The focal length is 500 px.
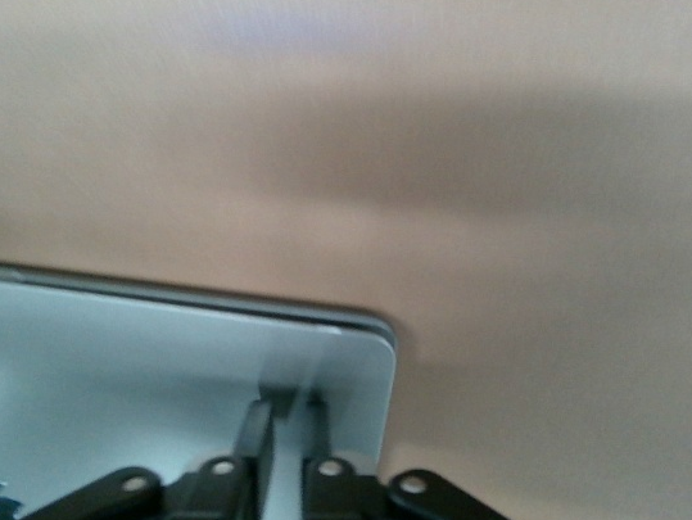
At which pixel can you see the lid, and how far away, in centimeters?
(104, 366), 16.6 centimeters

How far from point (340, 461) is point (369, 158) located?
0.083 meters

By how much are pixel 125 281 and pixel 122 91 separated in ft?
0.204

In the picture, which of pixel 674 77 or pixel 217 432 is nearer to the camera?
pixel 674 77

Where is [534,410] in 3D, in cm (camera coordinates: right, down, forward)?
(6.6, 5.3, 17.7)

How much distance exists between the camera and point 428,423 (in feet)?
0.595

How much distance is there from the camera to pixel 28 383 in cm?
17.1

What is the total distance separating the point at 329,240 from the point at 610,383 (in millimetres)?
107

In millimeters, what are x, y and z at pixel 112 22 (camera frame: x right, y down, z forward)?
(-65, -66, 133)

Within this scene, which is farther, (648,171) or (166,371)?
(166,371)

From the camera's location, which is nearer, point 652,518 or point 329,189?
point 329,189

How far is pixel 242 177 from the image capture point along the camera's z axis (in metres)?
0.149

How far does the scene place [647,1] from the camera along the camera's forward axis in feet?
0.417

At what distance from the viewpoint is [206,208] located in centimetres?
15.3

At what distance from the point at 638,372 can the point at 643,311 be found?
2.3 centimetres

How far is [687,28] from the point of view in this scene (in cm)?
12.9

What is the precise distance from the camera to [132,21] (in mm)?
133

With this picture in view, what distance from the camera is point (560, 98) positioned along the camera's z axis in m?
0.137
